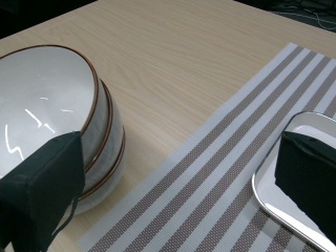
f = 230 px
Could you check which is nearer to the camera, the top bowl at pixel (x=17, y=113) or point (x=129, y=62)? top bowl at pixel (x=17, y=113)
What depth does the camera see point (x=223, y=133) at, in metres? 0.282
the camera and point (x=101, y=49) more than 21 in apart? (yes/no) no
